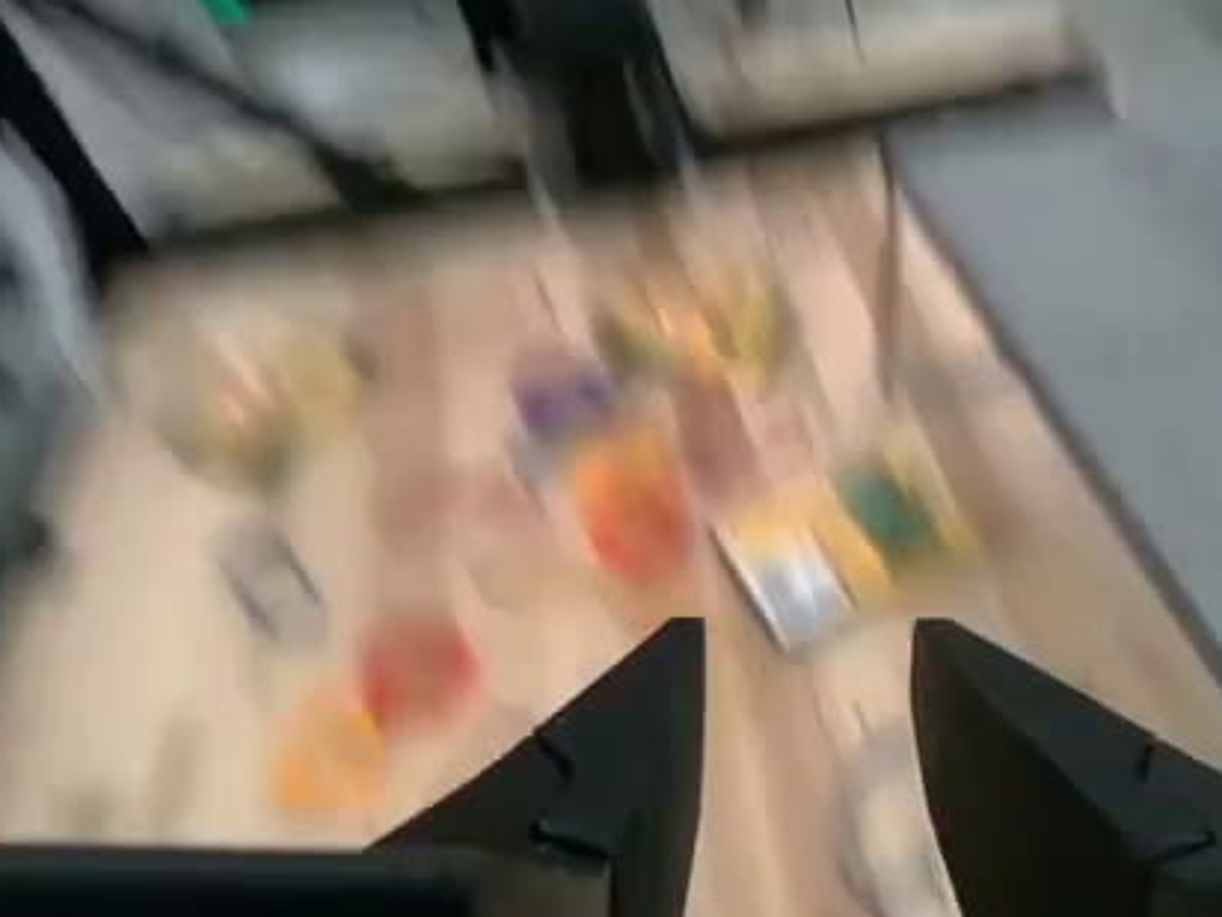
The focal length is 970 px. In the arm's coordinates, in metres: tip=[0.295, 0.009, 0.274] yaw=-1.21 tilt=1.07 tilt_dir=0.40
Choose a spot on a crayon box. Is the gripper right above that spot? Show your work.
Crayon box: at (790, 583)
Where the gripper would land: below the picture
Offset right in the picture ≈ 0.004 m
Offset up in the picture ≈ 0.209 m
Picture right, in the arm's axes = (cos(yaw), sin(yaw)) = (cos(-1.21), sin(-1.21)) = (0.353, -0.936)
Picture up, in the arm's axes = (-sin(yaw), cos(yaw)) = (0.936, 0.353)
Move = offset right × picture right + offset up × picture up = 0.004 × (0.353, -0.936) + 0.209 × (0.936, 0.353) = (0.197, 0.070) m
Goal = tip + move = (0.295, 0.009) + (0.197, 0.070) = (0.492, 0.079) m
Length of the move = √(0.197² + 0.070²) = 0.209 m
Lined up (within 0.02 m)? 0.209 ≥ 0.02, so no
